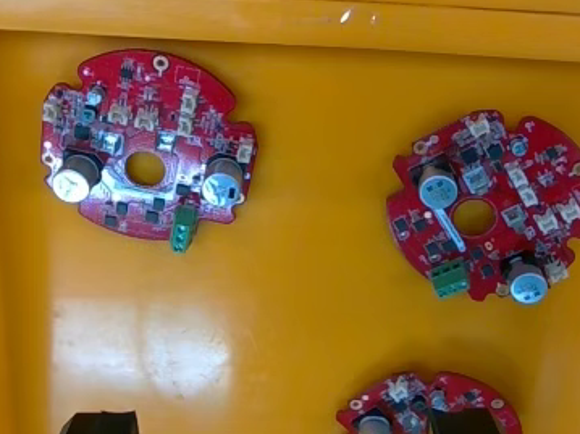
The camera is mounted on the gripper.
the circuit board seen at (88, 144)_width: 0.091m
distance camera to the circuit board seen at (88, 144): 0.272m
